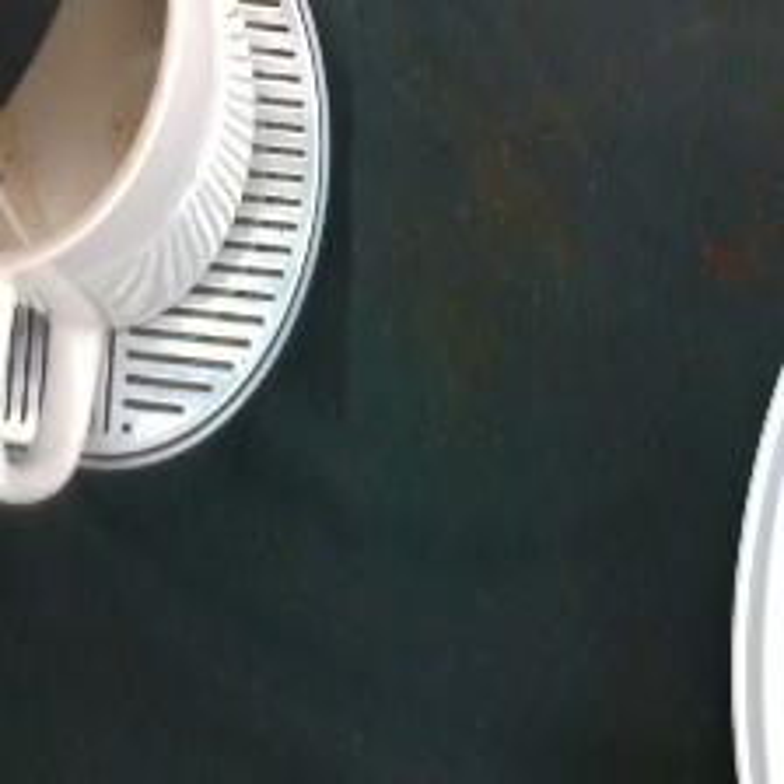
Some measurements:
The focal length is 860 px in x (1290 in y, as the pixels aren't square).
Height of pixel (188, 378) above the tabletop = 2.1 cm
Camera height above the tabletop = 31.9 cm
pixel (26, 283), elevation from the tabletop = 10.0 cm
